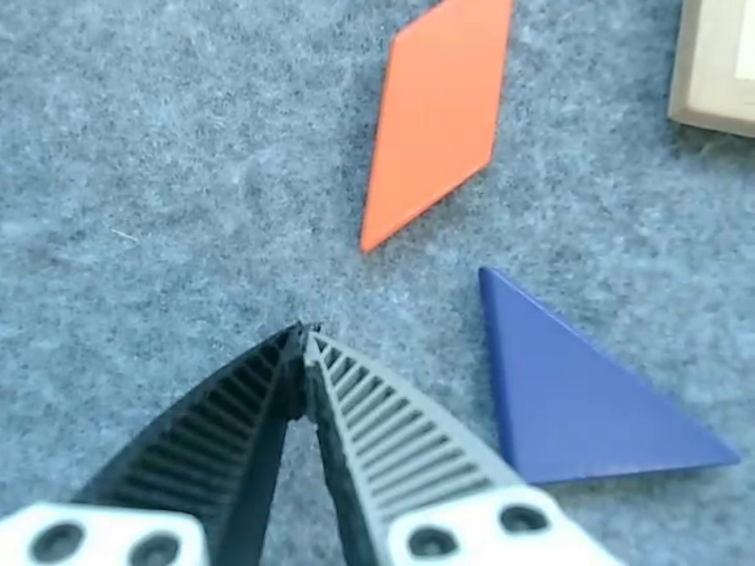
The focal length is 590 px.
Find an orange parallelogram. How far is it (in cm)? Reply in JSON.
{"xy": [441, 104], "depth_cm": 12.6}
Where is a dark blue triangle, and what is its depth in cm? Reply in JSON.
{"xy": [578, 397], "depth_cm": 12.1}
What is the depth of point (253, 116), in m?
0.136
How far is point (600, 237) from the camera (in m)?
0.132
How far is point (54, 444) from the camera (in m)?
0.131
